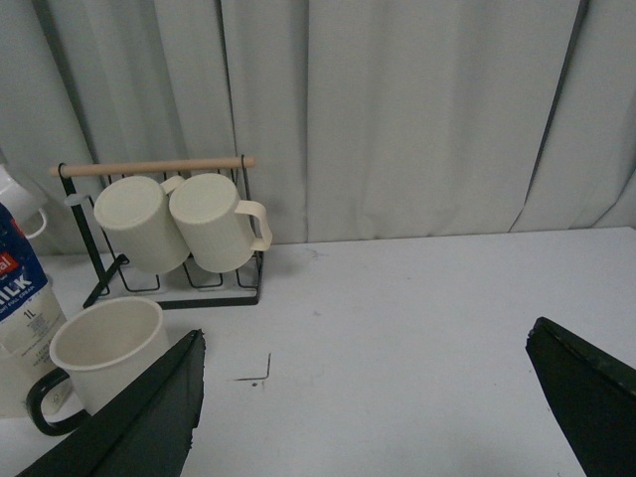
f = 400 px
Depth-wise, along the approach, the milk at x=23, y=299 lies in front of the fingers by 189mm.
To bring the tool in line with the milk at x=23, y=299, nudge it left.
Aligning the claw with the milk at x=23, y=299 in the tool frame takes 261mm to the left and 140mm down.
